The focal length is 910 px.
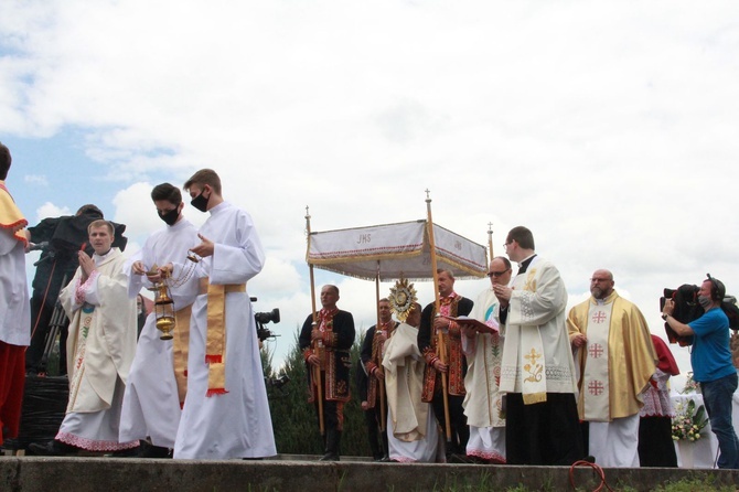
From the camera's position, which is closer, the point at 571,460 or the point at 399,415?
the point at 571,460

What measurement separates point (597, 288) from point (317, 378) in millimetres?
3771

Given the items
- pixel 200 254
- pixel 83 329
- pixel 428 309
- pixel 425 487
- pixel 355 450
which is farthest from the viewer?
pixel 355 450

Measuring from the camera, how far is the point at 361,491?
4.86 meters

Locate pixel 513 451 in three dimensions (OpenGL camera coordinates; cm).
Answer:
(119, -169, -752)

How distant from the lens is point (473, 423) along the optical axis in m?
9.22

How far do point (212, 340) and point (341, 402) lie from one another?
4731 mm

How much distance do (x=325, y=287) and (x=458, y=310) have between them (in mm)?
1943

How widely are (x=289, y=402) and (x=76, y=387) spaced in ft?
24.2

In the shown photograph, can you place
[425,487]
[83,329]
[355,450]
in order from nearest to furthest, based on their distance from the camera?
[425,487]
[83,329]
[355,450]

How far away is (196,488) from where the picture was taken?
4297 mm

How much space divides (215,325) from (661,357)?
5.51 metres

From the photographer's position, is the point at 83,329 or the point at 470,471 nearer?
the point at 470,471

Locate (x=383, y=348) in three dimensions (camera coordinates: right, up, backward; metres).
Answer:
(0.17, -1.27, -11.32)

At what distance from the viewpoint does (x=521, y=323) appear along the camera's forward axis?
758cm

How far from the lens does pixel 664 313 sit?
9414mm

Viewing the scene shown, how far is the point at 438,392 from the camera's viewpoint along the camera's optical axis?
10523 mm

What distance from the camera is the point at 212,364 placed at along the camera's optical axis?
21.8 ft

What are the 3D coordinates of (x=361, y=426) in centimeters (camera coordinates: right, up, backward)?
(-13, -287, -1454)

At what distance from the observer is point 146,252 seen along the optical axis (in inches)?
303

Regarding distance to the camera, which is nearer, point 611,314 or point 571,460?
point 571,460

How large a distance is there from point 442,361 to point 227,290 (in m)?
3.95

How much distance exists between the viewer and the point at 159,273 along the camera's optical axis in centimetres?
700
